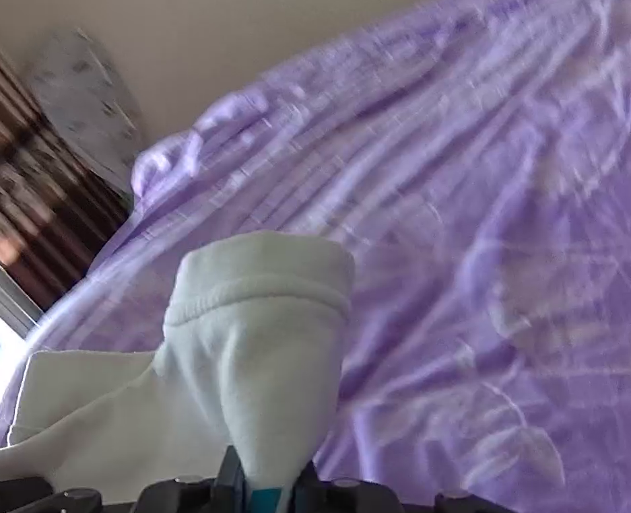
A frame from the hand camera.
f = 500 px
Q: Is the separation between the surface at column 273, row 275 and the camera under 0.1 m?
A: no
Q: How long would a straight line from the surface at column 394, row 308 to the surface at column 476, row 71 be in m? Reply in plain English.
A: Around 0.397 m, point to point.
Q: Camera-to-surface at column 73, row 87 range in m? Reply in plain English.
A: The surface at column 73, row 87 sits about 1.759 m away.
